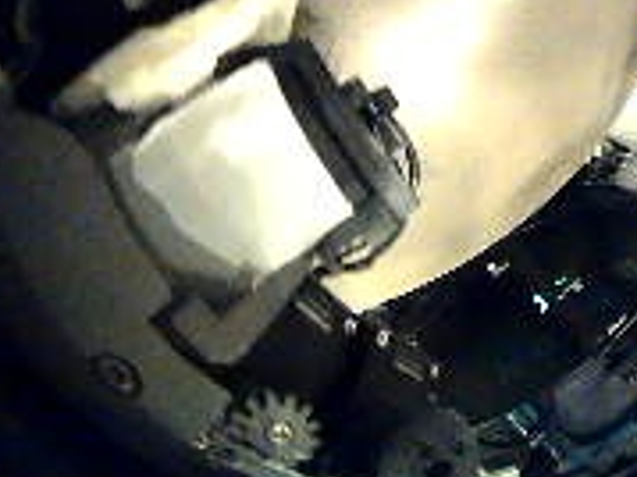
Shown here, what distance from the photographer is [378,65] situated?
6.6cm

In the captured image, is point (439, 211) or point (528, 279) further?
point (528, 279)

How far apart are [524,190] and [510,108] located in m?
0.07

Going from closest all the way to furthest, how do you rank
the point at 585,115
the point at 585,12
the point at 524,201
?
the point at 585,12 < the point at 585,115 < the point at 524,201

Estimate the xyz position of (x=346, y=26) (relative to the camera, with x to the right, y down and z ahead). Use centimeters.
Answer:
(0.5, -5.3, 5.6)

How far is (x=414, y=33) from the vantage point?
58 mm

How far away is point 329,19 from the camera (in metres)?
0.05

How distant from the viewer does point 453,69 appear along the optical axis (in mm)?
70

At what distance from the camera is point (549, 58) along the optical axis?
70 millimetres

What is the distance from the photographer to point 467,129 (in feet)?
0.30

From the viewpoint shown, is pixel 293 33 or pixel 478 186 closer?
pixel 293 33

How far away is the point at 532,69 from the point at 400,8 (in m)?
0.07

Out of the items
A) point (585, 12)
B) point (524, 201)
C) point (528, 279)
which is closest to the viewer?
point (585, 12)

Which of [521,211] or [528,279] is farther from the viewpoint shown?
[528,279]

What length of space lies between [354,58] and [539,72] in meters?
0.09

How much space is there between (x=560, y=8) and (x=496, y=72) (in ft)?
0.14

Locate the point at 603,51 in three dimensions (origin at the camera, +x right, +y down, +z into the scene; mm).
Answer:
(154, -72, 71)

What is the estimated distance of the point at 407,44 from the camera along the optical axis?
6.1 centimetres

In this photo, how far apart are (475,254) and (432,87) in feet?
0.47

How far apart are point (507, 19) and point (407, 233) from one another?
0.11 metres

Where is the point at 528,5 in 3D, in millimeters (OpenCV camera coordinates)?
(74, -71, 50)

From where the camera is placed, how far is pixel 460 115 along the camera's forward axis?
8.6 cm

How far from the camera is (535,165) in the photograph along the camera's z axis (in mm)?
126
